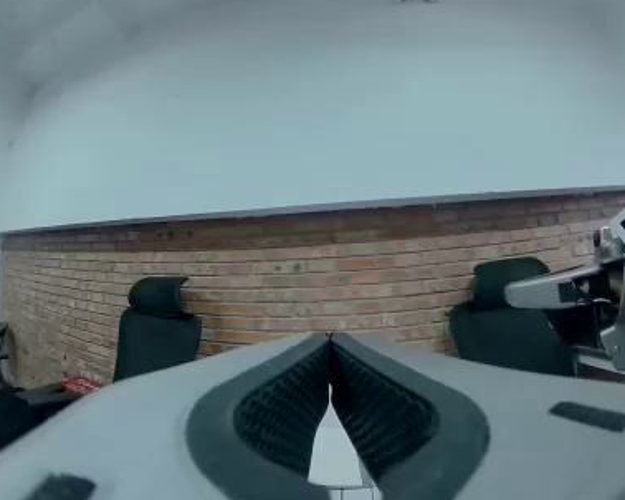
I want to know how far the surface at (194,45) is from the surface at (181,182). No need to be exact. Tell me briefly. Answer: Roughly 43 inches.
Which of these is closer to the viewer: the surface at (171,331) or the surface at (194,274)? Answer in a sentence. Answer: I'd say the surface at (171,331).
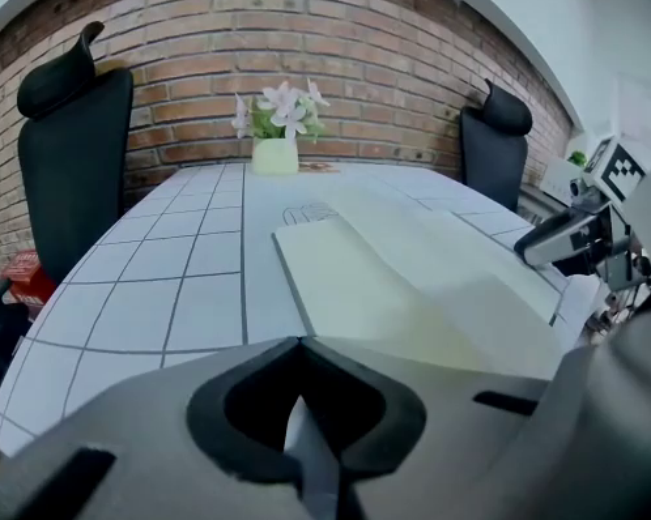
I want to know how far the surface at (420,76) is from the surface at (305,128). No need to be exact. Tell me briefly. Answer: Roughly 21 inches.
Which of these is closer to the viewer: the surface at (382,179) or the surface at (477,272)? Answer in a sentence. Answer: I'd say the surface at (477,272).
